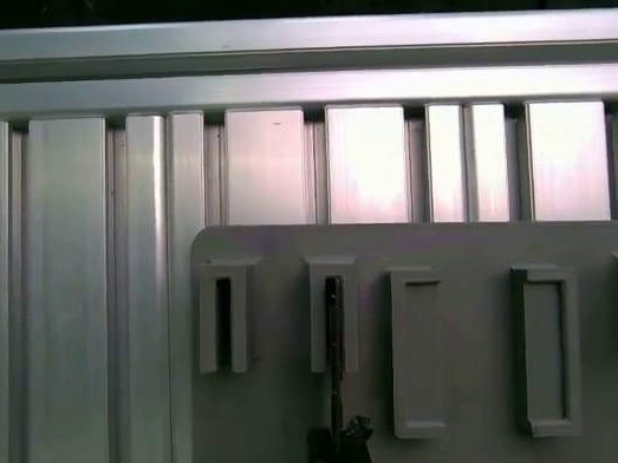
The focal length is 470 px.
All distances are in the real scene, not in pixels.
**What's the spatial distance between the point at column 214, row 256 and the point at column 537, row 111?**
5.4 inches

**distance camera the point at column 567, row 384**
6.4 inches

**Please report the distance between the lens and the point at column 207, row 232.**
6.9 inches

**Checking: how far is the point at column 373, row 208 from my camera right now?**
7.1 inches

